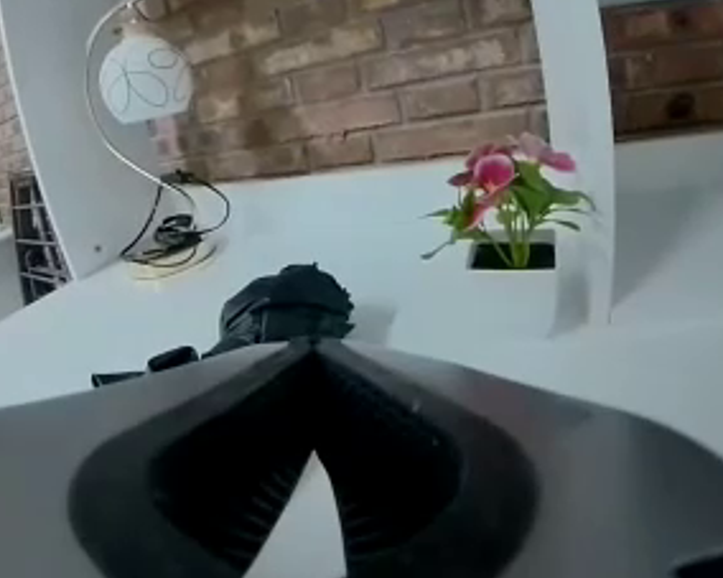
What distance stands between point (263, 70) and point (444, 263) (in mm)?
453

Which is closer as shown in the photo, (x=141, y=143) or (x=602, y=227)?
(x=602, y=227)

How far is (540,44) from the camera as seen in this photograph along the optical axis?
1.174 feet

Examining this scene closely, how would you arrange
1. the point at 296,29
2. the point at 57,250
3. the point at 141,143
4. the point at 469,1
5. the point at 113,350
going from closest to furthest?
1. the point at 113,350
2. the point at 469,1
3. the point at 296,29
4. the point at 141,143
5. the point at 57,250

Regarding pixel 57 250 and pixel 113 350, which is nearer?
pixel 113 350

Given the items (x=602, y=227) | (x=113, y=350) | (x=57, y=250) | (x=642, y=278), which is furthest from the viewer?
(x=57, y=250)

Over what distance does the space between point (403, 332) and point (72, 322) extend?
412 millimetres

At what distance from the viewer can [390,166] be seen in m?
0.593

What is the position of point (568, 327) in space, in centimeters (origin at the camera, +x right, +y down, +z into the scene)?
(16.5, 3.7, 30.6)

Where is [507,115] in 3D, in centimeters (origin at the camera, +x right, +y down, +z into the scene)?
(22.0, -23.8, 50.7)

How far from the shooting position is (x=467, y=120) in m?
0.527

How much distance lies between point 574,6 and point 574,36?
23 millimetres

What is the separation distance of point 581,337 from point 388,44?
0.463 metres

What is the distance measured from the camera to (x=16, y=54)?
372 millimetres

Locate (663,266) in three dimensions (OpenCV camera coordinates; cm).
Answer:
(27.5, -0.3, 31.8)

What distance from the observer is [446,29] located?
458mm

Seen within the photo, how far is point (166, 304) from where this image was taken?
0.445 metres

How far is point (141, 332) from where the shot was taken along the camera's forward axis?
1.302ft

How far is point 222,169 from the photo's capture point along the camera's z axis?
2.330 ft

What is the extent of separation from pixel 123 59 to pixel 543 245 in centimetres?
52.7

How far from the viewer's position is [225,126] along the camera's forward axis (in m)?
0.655

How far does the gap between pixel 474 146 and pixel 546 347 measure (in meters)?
0.357

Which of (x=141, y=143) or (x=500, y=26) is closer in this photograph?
(x=500, y=26)
